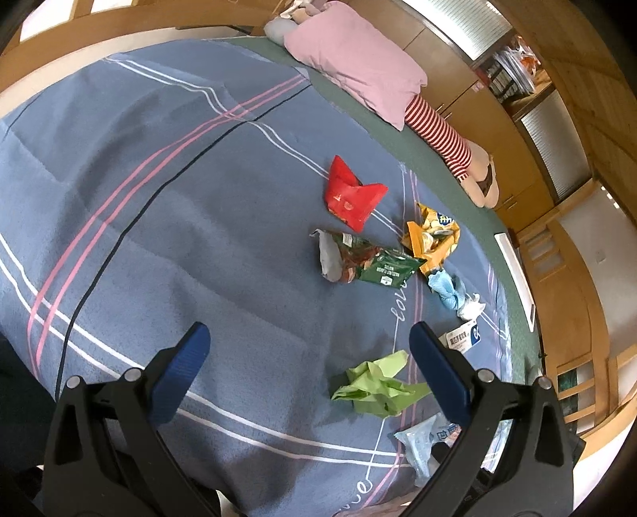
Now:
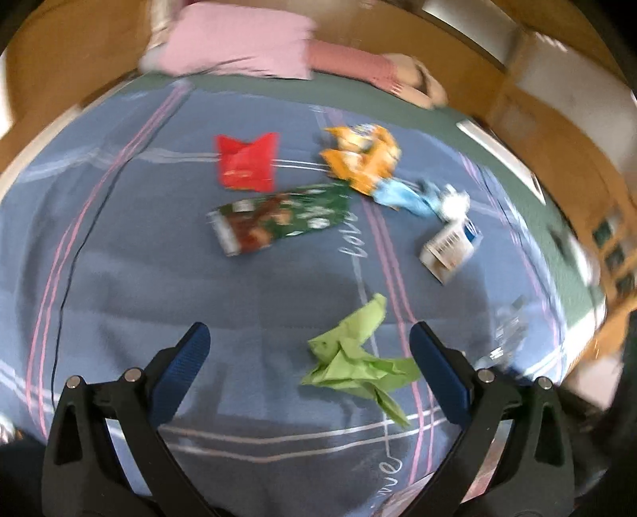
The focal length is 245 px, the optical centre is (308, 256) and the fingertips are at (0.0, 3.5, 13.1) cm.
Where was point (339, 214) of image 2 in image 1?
[401, 280]
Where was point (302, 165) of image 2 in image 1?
[384, 220]
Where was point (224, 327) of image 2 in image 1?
[299, 338]
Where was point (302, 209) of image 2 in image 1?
[381, 264]
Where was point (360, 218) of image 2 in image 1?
[409, 289]
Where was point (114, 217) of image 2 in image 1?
[214, 171]
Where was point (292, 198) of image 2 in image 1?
[382, 253]
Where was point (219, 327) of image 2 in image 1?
[295, 336]
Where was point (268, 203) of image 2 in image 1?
[370, 250]
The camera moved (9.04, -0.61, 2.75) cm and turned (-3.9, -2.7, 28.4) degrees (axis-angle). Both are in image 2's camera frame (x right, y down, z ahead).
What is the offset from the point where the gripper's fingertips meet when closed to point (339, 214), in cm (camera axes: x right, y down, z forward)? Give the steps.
Same point in image 1: (401, 280)
Lens distortion: too large to triangulate
Depth by eye ~ 24.8 cm
Right of the camera ~ 3.3 cm
Down from the camera ~ -4.3 cm
From the fingertips = (right, down, depth) - fingertips = (3.3, -4.3, 24.8) - (0.0, 3.5, 13.1) = (3.3, -7.8, 11.7) cm
Between the fingers? no
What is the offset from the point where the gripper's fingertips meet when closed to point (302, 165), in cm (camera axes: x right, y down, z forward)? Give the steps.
Same point in image 1: (384, 220)
Lens distortion: small
Corrected for the turn = (384, 220) rotated by (3.9, 2.7, -28.4) degrees = (366, 167)
Disparity in x = 366 - 302 = 64 px
Pixels from centre = 366 - 308 = 58 px
Depth = (focal length * move right - pixels from centre * move ahead) / disparity = (245 * 9.04 - 58 * 2.75) / 64 = (2214.8 - 159.5) / 64 = 2055.3 / 64 = 32.1 cm
Right of the camera ~ -0.8 cm
Down from the camera ~ -12.4 cm
From the fingertips = (right, down, depth) - fingertips = (-0.8, -12.4, 32.1) - (0.0, 3.5, 13.1) = (-0.8, -15.9, 19.0) cm
Between the fingers? no
